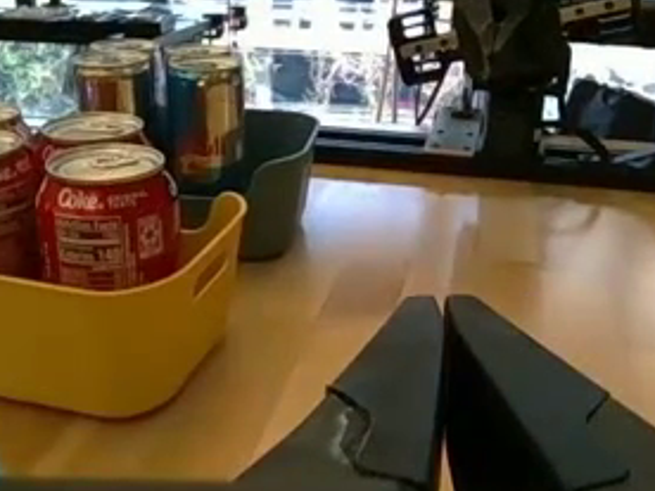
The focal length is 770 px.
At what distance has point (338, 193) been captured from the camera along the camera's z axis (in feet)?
2.311

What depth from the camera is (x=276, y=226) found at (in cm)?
55.9

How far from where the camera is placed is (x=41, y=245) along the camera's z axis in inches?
14.41

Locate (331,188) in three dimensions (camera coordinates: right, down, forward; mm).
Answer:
(4, -54, 718)

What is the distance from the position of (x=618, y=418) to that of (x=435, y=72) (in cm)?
55.4

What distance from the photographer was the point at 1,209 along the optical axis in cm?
38.0

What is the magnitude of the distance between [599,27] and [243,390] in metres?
0.370

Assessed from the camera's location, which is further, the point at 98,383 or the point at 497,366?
the point at 98,383

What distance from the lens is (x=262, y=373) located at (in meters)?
0.430

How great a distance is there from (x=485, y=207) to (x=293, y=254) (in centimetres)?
19.7

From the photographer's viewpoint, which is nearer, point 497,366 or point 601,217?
point 497,366

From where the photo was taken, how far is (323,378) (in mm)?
426

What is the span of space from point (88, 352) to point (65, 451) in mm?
48

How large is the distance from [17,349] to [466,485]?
33.2 centimetres

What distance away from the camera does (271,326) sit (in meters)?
0.478

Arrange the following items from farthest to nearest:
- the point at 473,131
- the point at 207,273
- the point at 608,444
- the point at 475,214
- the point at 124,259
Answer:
the point at 473,131 → the point at 475,214 → the point at 207,273 → the point at 124,259 → the point at 608,444

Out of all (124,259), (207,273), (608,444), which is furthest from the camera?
(207,273)

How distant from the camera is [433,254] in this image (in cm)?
58.3

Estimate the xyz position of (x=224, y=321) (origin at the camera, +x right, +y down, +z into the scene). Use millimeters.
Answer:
(-60, 43, 451)

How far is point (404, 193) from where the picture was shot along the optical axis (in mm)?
707

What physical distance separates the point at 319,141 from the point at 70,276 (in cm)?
47.4

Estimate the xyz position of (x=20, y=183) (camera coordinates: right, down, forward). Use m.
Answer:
(-0.154, -0.031, 0.387)

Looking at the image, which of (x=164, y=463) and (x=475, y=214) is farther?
(x=475, y=214)
